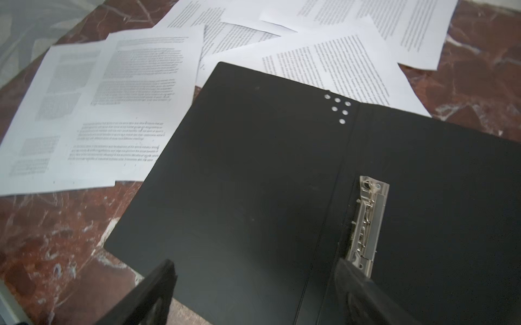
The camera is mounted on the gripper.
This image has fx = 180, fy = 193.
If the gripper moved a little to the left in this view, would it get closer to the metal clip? No
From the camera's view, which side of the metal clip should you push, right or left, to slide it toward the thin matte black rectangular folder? Right
